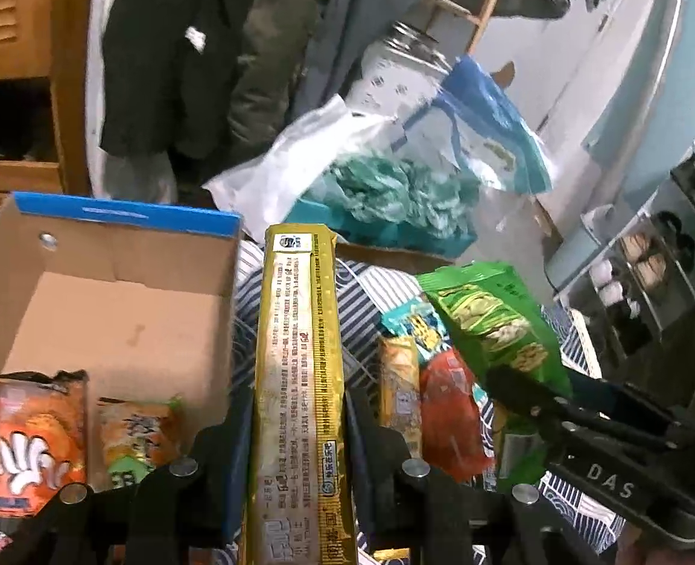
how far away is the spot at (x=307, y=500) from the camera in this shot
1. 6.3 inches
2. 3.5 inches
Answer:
2
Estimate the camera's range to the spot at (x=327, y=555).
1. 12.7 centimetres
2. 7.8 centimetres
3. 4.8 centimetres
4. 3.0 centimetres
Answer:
2
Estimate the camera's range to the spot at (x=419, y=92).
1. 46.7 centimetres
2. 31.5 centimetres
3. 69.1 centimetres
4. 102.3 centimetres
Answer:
3
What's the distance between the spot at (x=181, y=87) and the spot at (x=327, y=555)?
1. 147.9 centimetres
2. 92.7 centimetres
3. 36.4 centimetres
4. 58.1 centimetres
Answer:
4
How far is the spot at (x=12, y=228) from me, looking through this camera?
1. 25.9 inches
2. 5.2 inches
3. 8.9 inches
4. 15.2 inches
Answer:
3
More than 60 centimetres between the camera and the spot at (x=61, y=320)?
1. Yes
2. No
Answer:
2
